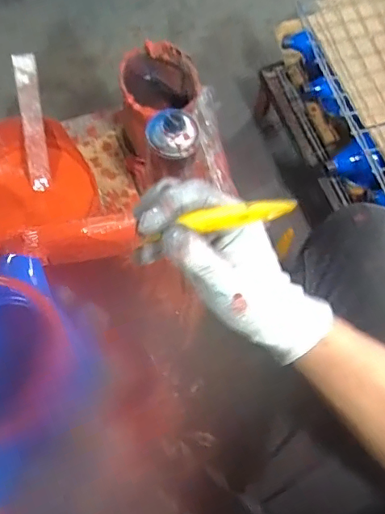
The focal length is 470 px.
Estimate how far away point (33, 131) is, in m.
0.562
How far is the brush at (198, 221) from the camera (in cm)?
29.3
